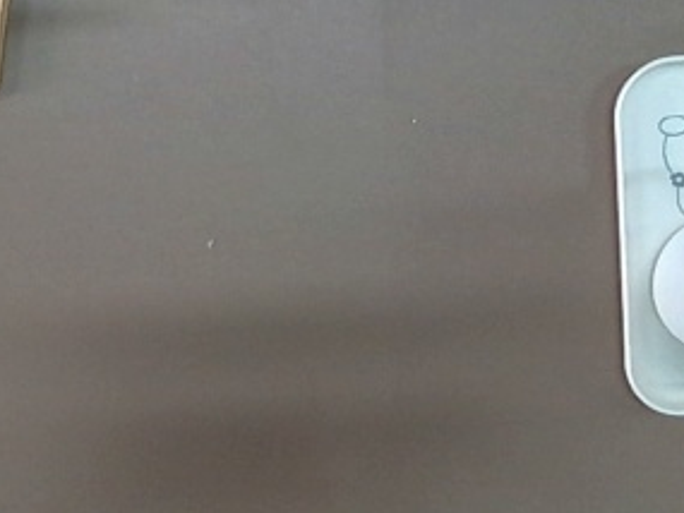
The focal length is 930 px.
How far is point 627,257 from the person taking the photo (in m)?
0.583

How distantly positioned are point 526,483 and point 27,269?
0.342m

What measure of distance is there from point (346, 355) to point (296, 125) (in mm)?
146

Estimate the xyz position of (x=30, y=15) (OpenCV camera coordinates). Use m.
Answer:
(-0.189, -0.146, 0.544)

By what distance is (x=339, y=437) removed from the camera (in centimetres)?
59.4

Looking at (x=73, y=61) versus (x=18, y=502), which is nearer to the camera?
(x=73, y=61)

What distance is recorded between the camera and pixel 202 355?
582 mm

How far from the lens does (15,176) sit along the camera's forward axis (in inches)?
22.00

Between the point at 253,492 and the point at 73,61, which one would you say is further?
the point at 253,492

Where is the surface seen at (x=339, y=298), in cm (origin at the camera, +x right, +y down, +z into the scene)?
(-0.3, 2.6, 58.0)

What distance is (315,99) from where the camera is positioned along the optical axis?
56.0 cm

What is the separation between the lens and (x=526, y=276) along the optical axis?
58.4 centimetres

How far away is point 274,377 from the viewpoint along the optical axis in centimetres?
58.6

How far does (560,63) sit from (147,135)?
0.252 meters

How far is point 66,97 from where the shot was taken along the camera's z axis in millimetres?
553

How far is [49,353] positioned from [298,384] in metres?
0.159

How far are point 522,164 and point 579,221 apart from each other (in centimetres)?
5.0

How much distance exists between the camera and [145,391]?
23.00 inches

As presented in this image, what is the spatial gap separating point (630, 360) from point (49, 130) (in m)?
0.385

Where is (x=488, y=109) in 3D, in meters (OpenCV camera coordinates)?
(0.087, -0.089, 0.566)

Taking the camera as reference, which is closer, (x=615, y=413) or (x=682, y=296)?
(x=682, y=296)
